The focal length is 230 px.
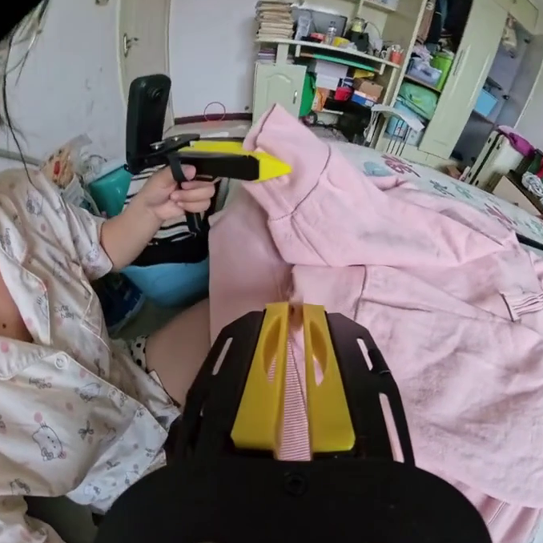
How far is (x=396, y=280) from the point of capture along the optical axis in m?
0.387

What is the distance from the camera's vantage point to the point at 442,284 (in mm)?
393

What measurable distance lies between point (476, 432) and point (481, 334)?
198 millimetres

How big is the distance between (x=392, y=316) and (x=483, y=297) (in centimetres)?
27.6

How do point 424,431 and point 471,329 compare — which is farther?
point 471,329

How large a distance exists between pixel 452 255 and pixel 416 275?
0.156m

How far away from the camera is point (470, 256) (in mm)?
449

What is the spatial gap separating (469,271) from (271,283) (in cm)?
47.9

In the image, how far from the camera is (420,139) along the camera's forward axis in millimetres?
2892

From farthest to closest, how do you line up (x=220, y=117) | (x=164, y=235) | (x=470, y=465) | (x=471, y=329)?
(x=220, y=117) > (x=164, y=235) > (x=471, y=329) > (x=470, y=465)

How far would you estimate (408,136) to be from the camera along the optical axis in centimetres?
291.2

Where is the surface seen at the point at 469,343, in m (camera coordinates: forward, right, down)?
(0.305, 0.369, 0.118)

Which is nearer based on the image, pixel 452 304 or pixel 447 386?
pixel 447 386

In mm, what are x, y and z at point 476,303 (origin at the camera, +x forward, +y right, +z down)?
(361, 443, 48)

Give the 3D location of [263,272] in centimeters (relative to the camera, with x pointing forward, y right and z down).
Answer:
(40.2, -1.5, 0.1)

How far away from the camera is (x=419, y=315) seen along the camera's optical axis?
1.123 feet

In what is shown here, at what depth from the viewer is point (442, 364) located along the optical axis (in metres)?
0.283

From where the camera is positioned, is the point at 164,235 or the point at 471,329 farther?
the point at 164,235

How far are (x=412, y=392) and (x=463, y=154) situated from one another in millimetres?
4795

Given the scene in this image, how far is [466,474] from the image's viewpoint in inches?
6.25

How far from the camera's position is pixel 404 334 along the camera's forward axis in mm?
320

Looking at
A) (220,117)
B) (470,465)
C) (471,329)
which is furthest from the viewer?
(220,117)

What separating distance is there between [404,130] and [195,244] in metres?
3.741
